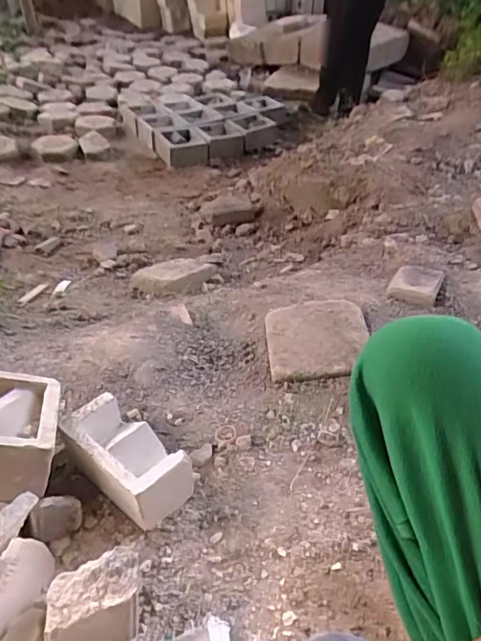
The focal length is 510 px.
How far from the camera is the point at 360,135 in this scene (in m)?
1.828

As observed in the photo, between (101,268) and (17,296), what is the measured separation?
26.6cm

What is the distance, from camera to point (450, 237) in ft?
4.575

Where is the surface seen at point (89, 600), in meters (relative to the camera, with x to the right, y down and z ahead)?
(-0.178, 0.330, 0.583)

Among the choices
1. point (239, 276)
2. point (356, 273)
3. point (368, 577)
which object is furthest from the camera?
point (239, 276)

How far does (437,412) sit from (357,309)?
695 millimetres

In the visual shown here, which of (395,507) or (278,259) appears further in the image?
(278,259)

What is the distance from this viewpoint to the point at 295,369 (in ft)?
3.021

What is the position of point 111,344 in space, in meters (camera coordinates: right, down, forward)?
(-0.262, 0.052, 1.055)

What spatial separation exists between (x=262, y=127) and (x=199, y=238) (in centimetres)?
86.7

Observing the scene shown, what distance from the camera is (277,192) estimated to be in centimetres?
187.5

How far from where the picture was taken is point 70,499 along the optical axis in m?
0.724

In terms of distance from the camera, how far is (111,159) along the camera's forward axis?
2.296m

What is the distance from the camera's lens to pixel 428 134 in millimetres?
1815

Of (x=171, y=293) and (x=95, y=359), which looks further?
(x=171, y=293)

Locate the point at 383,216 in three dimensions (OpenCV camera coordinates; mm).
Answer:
(421, -304, 1495)

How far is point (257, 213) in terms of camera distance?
6.134 ft

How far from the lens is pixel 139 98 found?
2611mm

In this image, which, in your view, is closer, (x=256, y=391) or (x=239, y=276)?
(x=256, y=391)

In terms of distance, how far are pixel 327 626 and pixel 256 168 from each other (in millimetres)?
1918

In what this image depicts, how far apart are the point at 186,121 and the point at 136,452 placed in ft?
6.561

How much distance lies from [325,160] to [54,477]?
130.1 cm

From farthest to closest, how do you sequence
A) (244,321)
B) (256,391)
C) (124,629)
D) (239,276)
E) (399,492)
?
(239,276) → (244,321) → (256,391) → (124,629) → (399,492)
